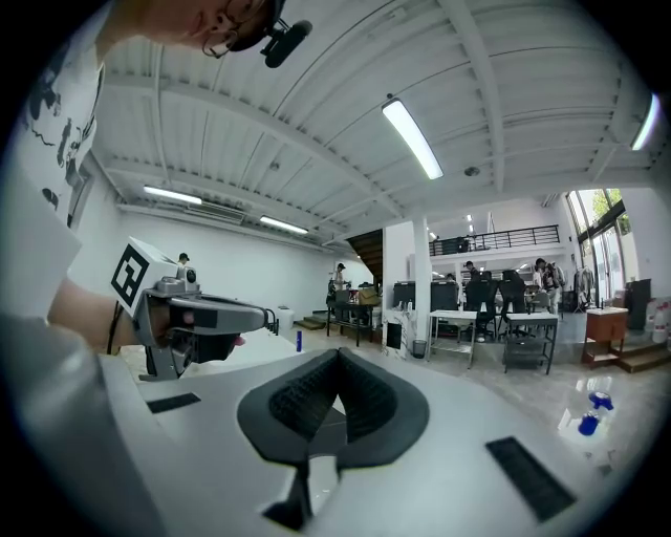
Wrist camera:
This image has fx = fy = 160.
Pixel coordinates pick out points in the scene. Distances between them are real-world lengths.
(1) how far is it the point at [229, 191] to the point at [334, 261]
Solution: 4.60 meters
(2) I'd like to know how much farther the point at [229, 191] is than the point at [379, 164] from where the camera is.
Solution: 0.39 meters
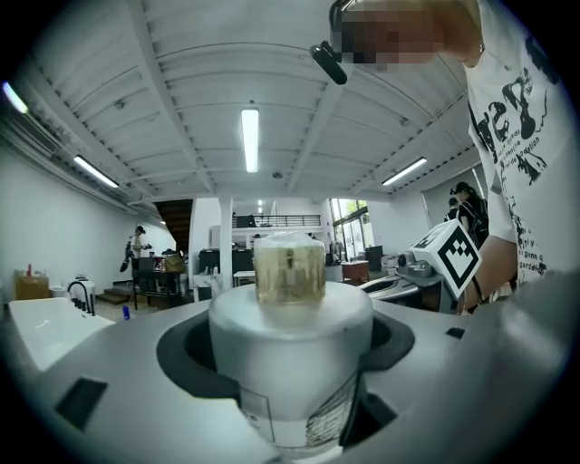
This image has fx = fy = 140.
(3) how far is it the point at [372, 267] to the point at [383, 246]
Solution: 1.33 meters
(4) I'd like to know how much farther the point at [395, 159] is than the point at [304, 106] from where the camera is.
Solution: 1.08 meters
